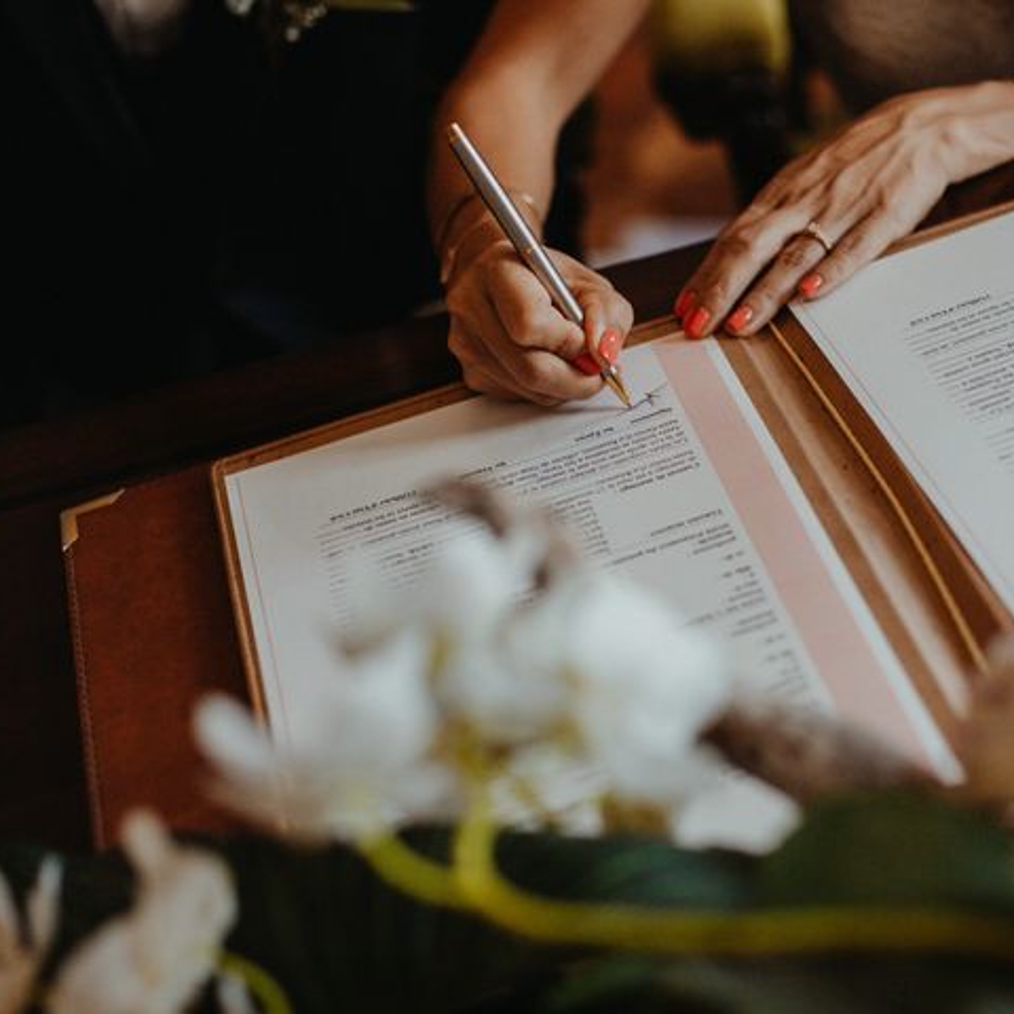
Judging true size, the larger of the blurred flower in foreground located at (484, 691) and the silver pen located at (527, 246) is the silver pen.
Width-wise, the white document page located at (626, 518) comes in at 0.24 m.
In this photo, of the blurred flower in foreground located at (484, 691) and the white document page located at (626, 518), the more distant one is the white document page.
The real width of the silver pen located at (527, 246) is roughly 0.01 m.
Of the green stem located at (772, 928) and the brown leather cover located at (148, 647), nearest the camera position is the green stem.
